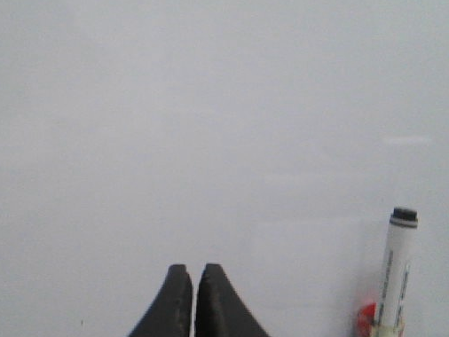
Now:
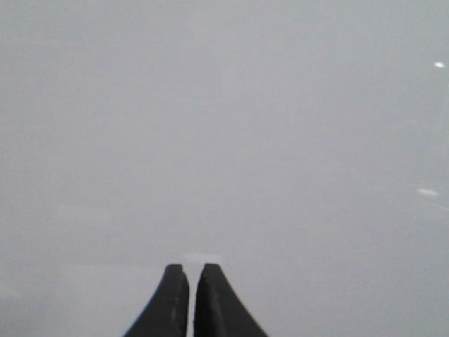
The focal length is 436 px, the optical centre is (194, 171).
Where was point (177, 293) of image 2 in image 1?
on the gripper
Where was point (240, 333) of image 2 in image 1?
on the gripper
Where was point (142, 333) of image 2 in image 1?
on the gripper
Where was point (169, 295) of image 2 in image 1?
on the gripper
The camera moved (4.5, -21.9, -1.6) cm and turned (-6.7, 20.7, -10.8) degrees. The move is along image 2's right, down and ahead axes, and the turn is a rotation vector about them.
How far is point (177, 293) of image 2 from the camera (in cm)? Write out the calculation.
In image 1: it moves with the camera, so can't triangulate
Depth by eye ≈ 9.4 cm
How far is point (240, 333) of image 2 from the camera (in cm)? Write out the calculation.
In image 1: it moves with the camera, so can't triangulate
Depth by eye ≈ 8.1 cm
